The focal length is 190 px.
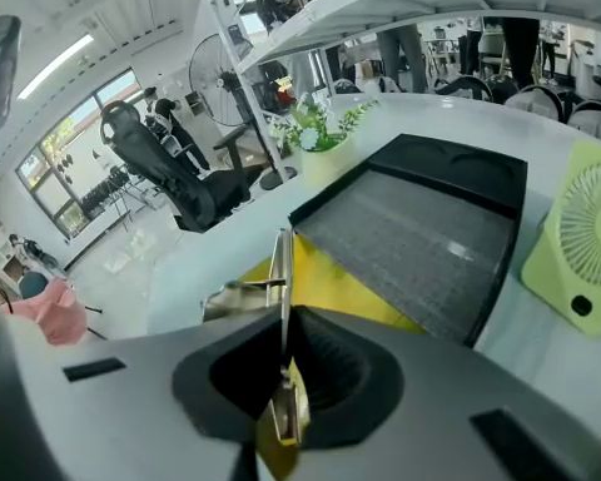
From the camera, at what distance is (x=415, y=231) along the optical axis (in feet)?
0.56

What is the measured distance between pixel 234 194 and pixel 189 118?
2944mm

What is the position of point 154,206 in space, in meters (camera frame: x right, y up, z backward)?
(-2.420, 0.502, -2.593)

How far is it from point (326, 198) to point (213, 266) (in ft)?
0.74

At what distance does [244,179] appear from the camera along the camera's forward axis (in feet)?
3.26

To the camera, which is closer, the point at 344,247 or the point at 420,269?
the point at 420,269

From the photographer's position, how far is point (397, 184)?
0.718 ft

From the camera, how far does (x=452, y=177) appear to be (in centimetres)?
17.7

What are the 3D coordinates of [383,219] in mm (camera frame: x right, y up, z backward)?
(89, 20, -192)

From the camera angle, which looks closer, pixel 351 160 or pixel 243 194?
pixel 351 160

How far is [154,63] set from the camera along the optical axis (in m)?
1.98

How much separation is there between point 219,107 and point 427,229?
159.58 inches

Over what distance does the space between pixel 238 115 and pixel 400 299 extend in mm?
4167

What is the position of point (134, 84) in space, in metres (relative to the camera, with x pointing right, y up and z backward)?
(-3.262, 2.911, -2.115)

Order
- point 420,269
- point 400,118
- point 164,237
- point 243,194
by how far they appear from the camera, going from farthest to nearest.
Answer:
1. point 164,237
2. point 243,194
3. point 400,118
4. point 420,269

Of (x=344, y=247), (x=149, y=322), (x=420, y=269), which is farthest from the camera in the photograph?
(x=149, y=322)

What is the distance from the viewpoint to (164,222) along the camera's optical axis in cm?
223.9

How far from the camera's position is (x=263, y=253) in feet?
0.99

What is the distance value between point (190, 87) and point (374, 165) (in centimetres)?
398.7

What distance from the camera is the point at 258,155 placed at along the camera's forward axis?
7.995 feet

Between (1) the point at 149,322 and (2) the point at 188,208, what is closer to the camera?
(1) the point at 149,322

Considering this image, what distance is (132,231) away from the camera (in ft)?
8.04

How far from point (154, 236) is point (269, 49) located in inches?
99.00
